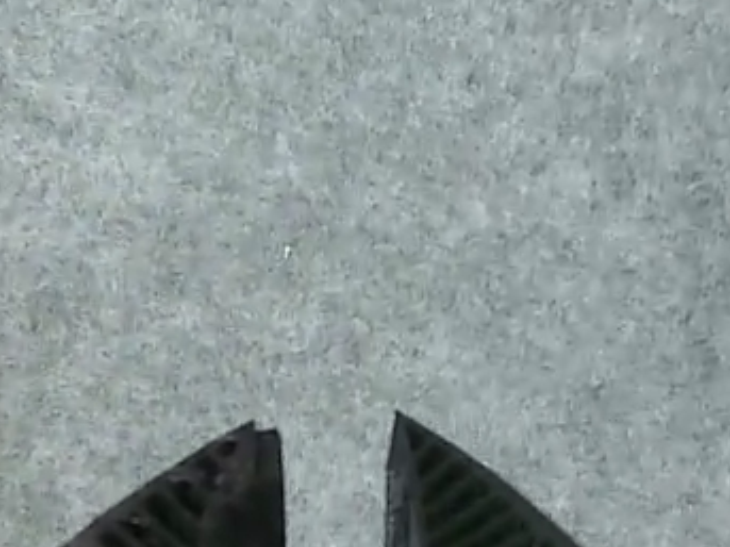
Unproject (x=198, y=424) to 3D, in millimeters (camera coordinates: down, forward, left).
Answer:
(43, 273, 47)

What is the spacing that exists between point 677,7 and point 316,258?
0.116 meters

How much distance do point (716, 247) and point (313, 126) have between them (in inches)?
4.43

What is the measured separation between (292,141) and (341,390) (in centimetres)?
7.1

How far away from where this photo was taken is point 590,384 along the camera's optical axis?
0.264 m

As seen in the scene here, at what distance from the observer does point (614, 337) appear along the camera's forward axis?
0.263 meters

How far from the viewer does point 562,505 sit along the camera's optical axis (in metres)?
0.265

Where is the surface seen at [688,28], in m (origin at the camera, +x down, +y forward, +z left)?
(-0.064, 0.259, -0.084)

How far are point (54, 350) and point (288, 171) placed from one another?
0.281ft

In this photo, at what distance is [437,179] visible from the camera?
0.265 metres

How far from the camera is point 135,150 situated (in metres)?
0.273

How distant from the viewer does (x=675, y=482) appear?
0.263 meters

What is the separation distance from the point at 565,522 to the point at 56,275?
0.159 metres

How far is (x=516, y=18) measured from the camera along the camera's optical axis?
26.3cm

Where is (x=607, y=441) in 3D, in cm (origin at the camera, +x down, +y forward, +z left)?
(4.6, 26.4, -6.6)

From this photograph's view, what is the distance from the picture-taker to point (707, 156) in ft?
0.851

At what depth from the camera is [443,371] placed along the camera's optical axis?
10.48 inches
